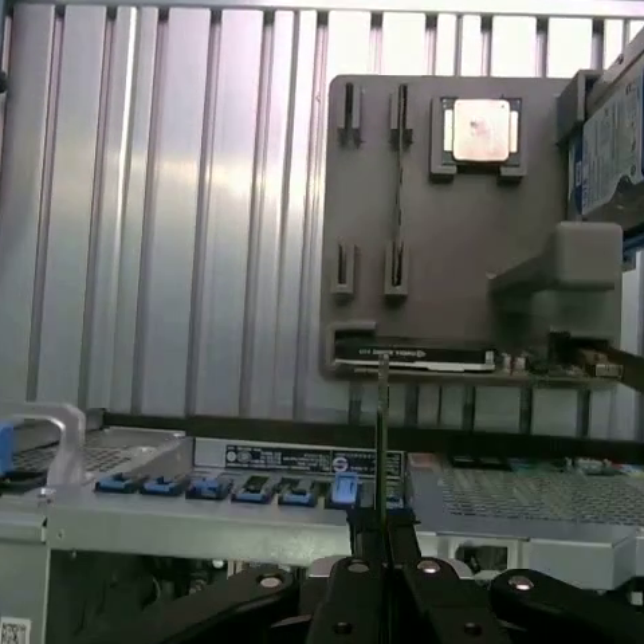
| the square silver processor chip near (x=483, y=124) grasp width (centimeters) | 4.3 |
